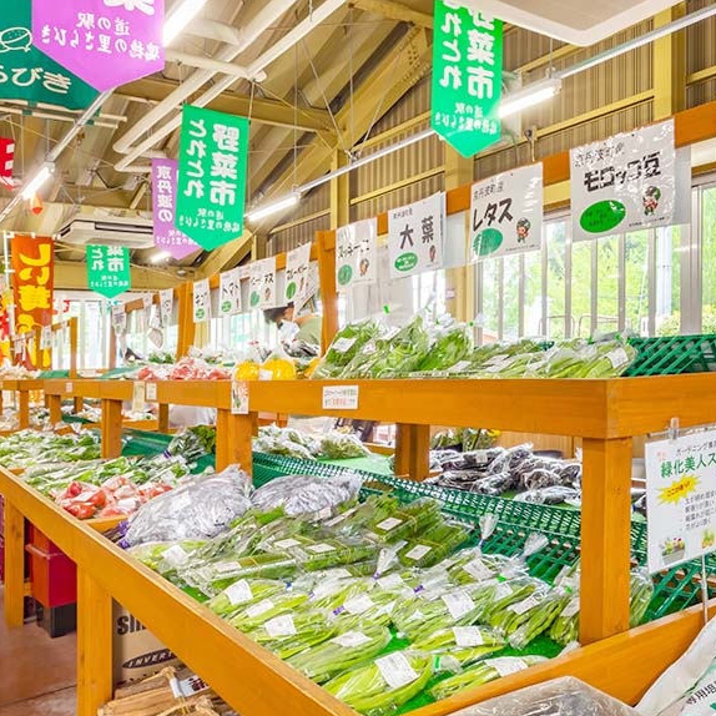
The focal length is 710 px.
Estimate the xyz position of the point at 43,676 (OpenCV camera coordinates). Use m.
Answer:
(-1.56, 1.58, 3.61)

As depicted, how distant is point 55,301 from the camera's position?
18732 mm

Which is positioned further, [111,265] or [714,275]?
[111,265]

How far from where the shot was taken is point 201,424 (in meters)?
4.06

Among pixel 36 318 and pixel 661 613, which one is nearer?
pixel 661 613

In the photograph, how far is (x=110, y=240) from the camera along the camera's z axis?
15.2 m

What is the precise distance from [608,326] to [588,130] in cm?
810

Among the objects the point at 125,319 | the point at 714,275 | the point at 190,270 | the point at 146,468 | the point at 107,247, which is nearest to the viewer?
the point at 146,468

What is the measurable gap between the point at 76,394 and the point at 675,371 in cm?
344

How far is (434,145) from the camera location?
11158 millimetres

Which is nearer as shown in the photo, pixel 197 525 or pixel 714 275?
pixel 197 525

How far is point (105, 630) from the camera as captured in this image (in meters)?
2.55

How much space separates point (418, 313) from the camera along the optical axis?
2.12 metres

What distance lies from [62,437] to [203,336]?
12.9 metres

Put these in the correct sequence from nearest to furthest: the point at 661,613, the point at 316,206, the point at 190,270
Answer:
the point at 661,613
the point at 316,206
the point at 190,270

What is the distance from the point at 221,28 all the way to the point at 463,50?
3732 mm

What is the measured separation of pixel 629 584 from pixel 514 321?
8983 millimetres

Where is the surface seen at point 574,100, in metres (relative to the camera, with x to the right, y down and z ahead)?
(2.81, -3.33, 9.07)

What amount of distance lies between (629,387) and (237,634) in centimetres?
95

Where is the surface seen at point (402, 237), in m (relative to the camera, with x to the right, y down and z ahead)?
(0.16, -0.41, 2.44)

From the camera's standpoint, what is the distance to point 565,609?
1494 mm

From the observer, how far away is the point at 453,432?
4.11 metres

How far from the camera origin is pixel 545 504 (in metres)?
2.26
